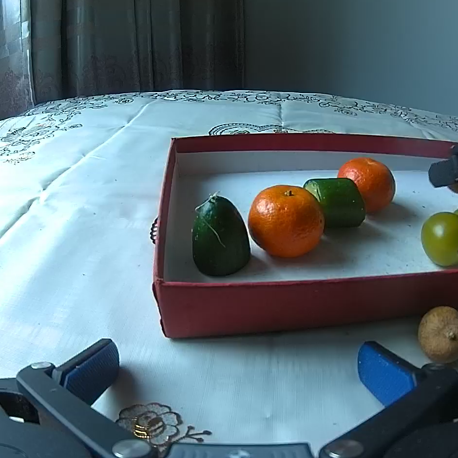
[request] Verify: width of the orange at pixel (285, 223) > 0.06 metres? (Y/N)
[reply] N
[request] Range to the red box? Reply in plain English.
[reply] Looks like 0.147 metres.
[request] What distance separates the orange at pixel (285, 223) from the camera? Reply in plain English.
[reply] I'd estimate 0.190 metres.
[request] If I'm looking through this camera, how far away is the white embroidered cloth? Reply in plain English.
[reply] The white embroidered cloth sits about 0.208 metres away.
